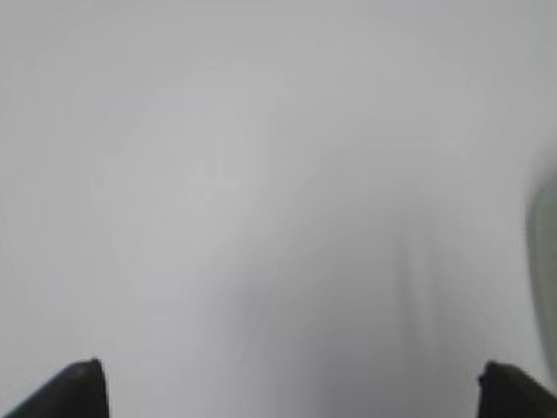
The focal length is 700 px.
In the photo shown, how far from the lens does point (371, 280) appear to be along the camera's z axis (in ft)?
1.18

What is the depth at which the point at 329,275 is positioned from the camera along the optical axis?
361 millimetres

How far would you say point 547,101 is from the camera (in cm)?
36.4

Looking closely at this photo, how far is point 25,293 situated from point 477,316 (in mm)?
233

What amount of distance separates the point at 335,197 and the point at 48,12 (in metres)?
0.18

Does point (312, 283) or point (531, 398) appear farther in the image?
point (312, 283)

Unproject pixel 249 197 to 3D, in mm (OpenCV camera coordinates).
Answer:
(-15, -6, 364)

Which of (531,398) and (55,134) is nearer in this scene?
(531,398)

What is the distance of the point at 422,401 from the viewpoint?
0.36 meters

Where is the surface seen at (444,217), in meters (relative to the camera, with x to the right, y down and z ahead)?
(0.085, 0.004, 0.362)

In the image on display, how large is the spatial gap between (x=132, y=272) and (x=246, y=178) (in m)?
0.08

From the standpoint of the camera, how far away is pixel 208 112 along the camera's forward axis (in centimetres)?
36.8

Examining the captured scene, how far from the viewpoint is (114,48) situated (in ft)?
1.22

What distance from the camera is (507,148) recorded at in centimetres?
36.3

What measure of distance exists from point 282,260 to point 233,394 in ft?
0.24

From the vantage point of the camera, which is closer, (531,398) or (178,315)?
(531,398)

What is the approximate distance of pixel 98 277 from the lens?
0.36 meters

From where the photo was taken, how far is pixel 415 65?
0.37m

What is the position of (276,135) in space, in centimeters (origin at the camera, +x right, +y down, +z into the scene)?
(-0.1, -3.8, 36.6)

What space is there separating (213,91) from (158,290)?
10.7cm

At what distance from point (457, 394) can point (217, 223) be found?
5.92 inches
